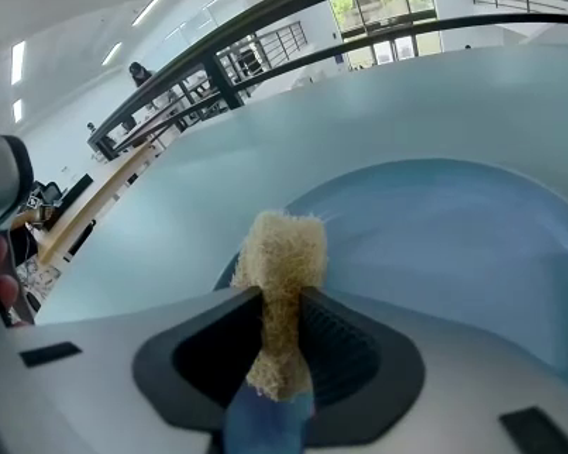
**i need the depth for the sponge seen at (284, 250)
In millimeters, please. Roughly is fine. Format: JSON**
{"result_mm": 109}

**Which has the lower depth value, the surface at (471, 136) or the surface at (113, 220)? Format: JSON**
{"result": "surface at (471, 136)"}

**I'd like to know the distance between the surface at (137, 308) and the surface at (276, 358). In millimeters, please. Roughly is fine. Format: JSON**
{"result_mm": 195}

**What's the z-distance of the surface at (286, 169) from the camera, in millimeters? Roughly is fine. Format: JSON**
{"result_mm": 269}

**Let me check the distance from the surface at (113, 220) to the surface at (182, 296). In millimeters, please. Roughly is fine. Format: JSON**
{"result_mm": 383}

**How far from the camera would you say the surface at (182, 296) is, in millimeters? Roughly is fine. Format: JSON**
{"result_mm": 205}

